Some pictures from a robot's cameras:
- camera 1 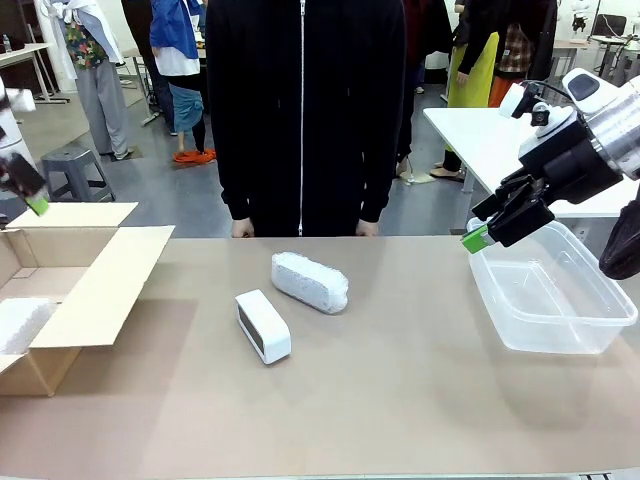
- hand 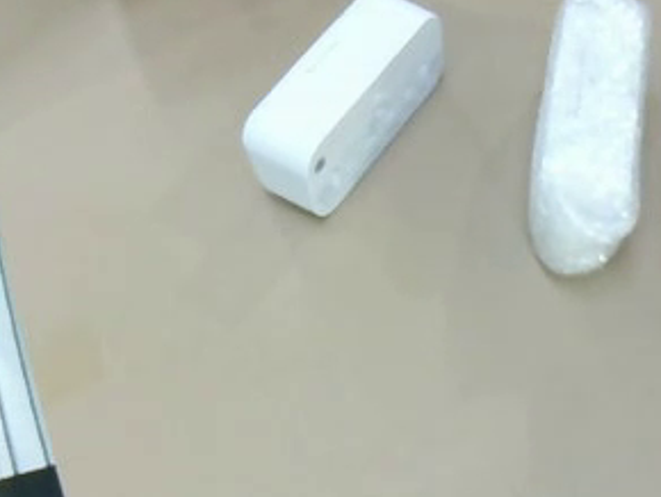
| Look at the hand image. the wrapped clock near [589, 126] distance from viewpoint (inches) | 16.2 |
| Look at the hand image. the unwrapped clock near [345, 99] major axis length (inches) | 5.5 |
